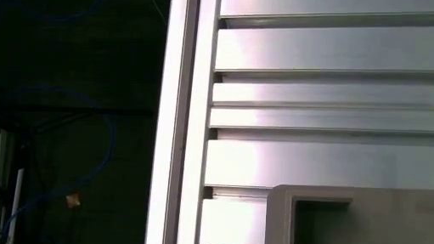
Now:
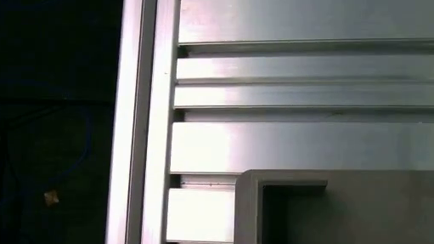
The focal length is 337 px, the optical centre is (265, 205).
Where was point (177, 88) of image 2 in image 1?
[212, 110]
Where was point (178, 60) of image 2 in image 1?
[214, 85]
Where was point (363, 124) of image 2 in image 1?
[382, 146]
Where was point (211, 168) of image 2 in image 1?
[241, 182]
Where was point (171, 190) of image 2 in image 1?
[204, 201]
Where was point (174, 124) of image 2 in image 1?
[209, 141]
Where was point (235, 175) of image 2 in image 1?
[264, 189]
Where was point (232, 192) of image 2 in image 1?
[261, 204]
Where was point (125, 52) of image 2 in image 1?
[167, 76]
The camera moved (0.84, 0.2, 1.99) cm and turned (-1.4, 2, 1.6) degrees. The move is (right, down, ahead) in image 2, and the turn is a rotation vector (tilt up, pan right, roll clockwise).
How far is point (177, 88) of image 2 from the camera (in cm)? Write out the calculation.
In image 1: (212, 110)
Lens distortion: small
Without the rotation = (212, 110) rotated by (1.4, -2, -1.6) degrees = (197, 102)
Disparity in x = 197 - 177 = 20 px
Pixels from centre = 197 - 265 = -68 px
Depth = (focal length · move right - pixels from centre · move ahead) / disparity = (337 · 0.84 - (-68) · 1.99) / 20 = (283.08 - (-135.32)) / 20 = 418.4 / 20 = 20.9 cm
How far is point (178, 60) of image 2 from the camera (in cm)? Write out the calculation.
In image 1: (214, 85)
Lens distortion: small
Without the rotation = (214, 85) rotated by (1.4, -2, -1.6) degrees = (198, 77)
Disparity in x = 198 - 178 = 20 px
Pixels from centre = 198 - 265 = -67 px
Depth = (focal length · move right - pixels from centre · move ahead) / disparity = (337 · 0.84 - (-67) · 1.99) / 20 = (283.08 - (-133.33)) / 20 = 416.41 / 20 = 20.8 cm
